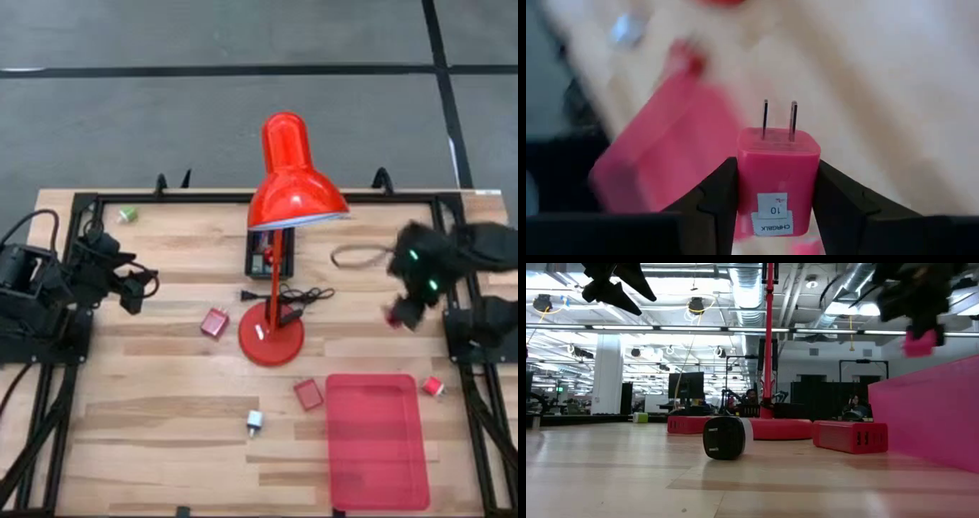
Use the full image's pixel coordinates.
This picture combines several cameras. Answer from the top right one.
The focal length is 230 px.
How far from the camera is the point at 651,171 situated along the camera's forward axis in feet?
1.276

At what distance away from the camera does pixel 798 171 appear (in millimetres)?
85

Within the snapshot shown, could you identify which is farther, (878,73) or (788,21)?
(788,21)

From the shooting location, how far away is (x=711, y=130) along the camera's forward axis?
12.34 inches

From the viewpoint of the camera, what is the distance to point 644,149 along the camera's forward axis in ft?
1.274

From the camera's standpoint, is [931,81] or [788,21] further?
[788,21]

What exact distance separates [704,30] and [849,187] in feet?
0.921

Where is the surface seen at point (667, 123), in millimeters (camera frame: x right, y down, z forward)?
(-133, -8, 356)

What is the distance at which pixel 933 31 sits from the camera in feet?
0.614

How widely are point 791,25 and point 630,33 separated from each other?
0.790 feet

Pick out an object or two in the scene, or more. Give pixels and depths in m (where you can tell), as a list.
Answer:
- pink charger block [778, 166]: 0.084 m
- prongs [793, 122]

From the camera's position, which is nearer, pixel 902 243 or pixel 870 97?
pixel 902 243

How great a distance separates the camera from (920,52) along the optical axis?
19.3 cm

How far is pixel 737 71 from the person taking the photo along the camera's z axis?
0.924ft

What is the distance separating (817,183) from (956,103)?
0.178 m

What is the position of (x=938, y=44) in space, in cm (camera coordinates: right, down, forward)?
(15.2, -7.0, 18.7)

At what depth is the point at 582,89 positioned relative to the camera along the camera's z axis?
45.7cm

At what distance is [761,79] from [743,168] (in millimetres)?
197
